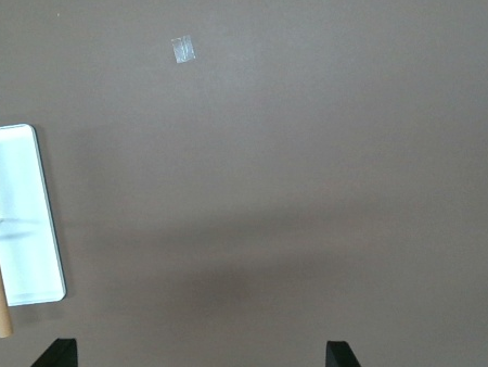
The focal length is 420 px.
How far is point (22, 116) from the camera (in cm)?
54.2
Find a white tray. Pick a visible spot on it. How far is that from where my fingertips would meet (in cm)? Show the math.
Where the fingertips would meet: pixel (203, 348), depth ≈ 16.4 cm
White tray: pixel (5, 149), depth ≈ 54.6 cm
Ahead = object depth - fingertip depth = 54.6 - 16.4 = 38.2 cm
Right of the fingertips ≈ -28.3 cm
Down from the fingertips ≈ -11.4 cm
Total distance = sqrt(ahead^2 + right^2 + down^2) = sqrt(38.2^2 + (-28.3)^2 + (-11.4)^2) = 48.9 cm
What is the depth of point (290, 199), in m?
0.552
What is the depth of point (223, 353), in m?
0.586
